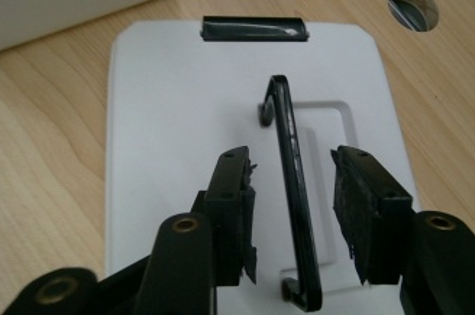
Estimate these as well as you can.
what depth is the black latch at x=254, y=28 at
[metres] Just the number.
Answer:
0.204
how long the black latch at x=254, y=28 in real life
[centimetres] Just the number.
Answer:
6.9
